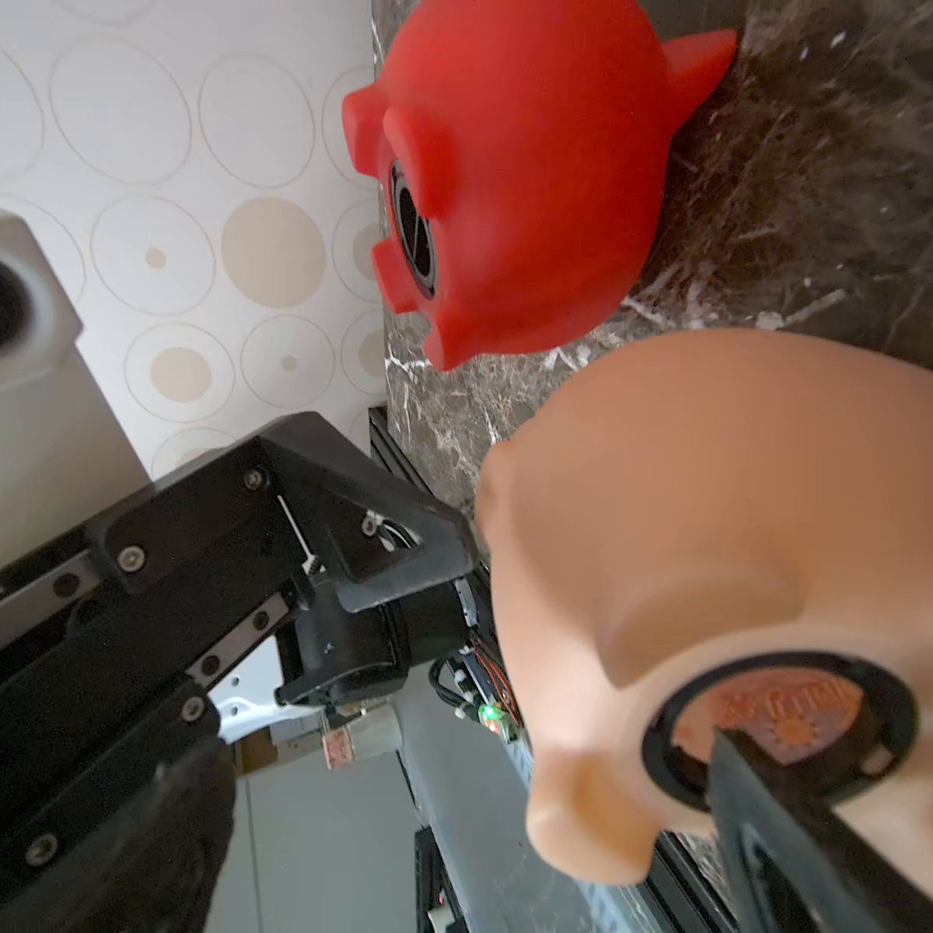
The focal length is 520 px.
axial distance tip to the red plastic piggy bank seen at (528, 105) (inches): 4.0
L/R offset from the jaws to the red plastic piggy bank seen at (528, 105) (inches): right 0.5
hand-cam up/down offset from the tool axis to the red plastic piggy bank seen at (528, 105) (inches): up 4.2
